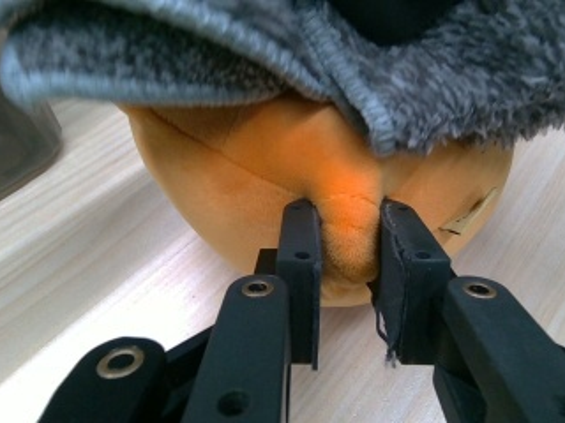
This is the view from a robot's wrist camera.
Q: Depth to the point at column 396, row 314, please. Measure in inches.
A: 3.0 inches
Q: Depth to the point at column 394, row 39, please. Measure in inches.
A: 3.4 inches
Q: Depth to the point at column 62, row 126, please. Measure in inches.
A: 9.6 inches
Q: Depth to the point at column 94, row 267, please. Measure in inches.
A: 7.2 inches
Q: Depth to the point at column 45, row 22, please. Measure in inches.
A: 2.9 inches
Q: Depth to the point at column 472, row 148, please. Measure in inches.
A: 3.8 inches
